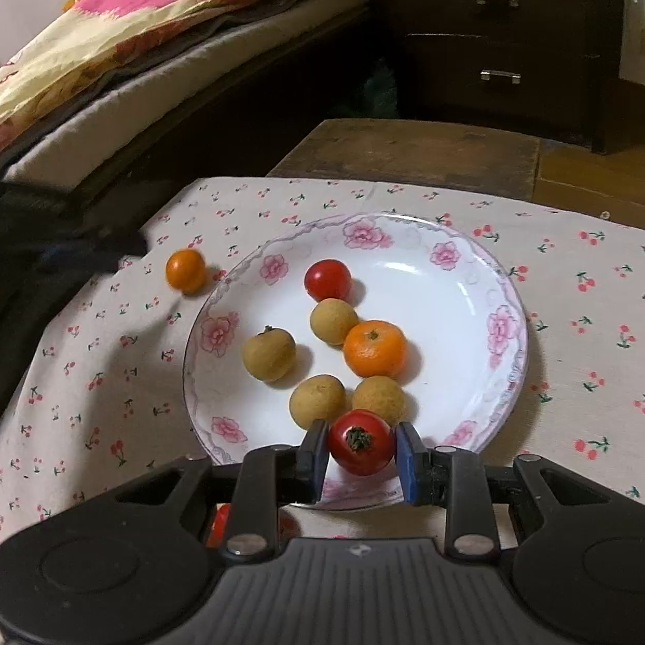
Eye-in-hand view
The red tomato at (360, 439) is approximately 2.3 cm in width.
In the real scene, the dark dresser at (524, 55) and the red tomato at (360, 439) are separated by 91.8 cm, point to point.
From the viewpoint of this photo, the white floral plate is 24.1 cm away.
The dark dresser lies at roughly 63.3 cm from the camera.
